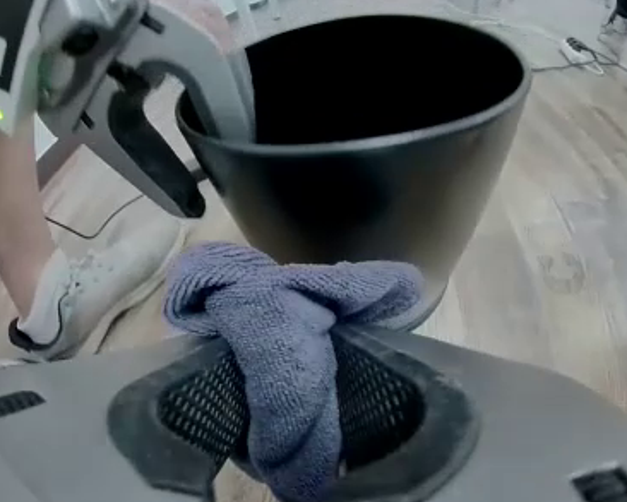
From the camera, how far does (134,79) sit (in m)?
0.104

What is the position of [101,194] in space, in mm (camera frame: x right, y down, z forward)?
(-551, -124, 543)

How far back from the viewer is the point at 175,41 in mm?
86

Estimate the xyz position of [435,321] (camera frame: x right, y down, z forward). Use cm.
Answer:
(13.5, 8.1, 28.0)

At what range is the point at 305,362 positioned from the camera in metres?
0.088

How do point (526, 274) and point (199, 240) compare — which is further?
point (199, 240)

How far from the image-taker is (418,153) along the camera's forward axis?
90 millimetres

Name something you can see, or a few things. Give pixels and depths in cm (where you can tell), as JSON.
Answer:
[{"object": "trash bin", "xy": [350, 173]}, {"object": "cloth", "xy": [295, 352], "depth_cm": 8.6}]

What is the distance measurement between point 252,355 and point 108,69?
157mm

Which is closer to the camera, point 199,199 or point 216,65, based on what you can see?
point 216,65

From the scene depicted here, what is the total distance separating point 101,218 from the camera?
48.9 centimetres

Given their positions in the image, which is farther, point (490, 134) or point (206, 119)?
point (206, 119)

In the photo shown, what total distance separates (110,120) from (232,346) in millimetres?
141

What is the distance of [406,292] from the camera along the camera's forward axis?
0.109 m

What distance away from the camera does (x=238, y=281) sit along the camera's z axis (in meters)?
0.082

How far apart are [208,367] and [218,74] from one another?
0.414 ft

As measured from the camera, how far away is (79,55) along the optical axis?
0.256 feet

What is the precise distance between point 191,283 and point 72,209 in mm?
771
